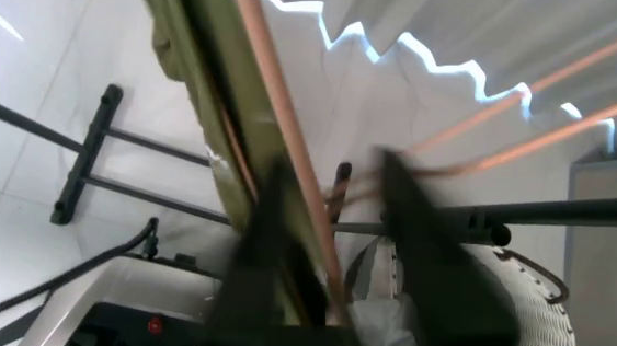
Prompt: Camera-to-pixel (x=333, y=99) range?
1) 1.787 m
2) 1.149 m
Response: 2) 1.149 m

Prompt: please estimate depth for pixel (x=110, y=157)
1) 0.455 m
2) 0.998 m
Response: 2) 0.998 m

Prompt: Quick check: how far is pixel (x=110, y=157) from pixel (x=333, y=99)?
1) 0.690 m
2) 0.474 m
3) 0.326 m
4) 0.224 m
Response: 1) 0.690 m

Prompt: Estimate the distance between the camera and pixel (x=595, y=194).
1) 1.215 m
2) 0.676 m
Response: 1) 1.215 m

Prompt: Camera distance of pixel (x=550, y=324)?
1) 0.507 m
2) 0.724 m
Response: 2) 0.724 m

Prompt: Distance from pixel (x=159, y=210) to pixel (x=550, y=324)?
1) 1.965 m
2) 3.945 m
3) 7.923 m
4) 0.978 m
Response: 4) 0.978 m

Prompt: Estimate the distance between the camera and pixel (x=109, y=146).
1) 1.506 m
2) 2.265 m
3) 1.001 m
Response: 3) 1.001 m

